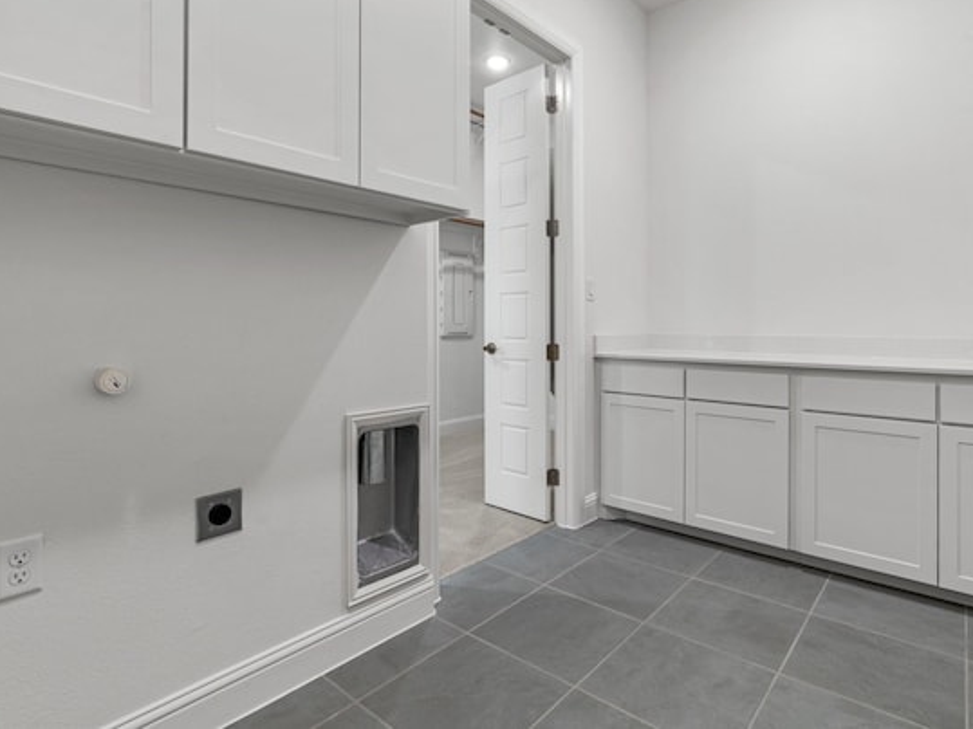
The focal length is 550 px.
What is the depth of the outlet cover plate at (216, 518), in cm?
141.5
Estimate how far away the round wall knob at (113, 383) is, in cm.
120.4
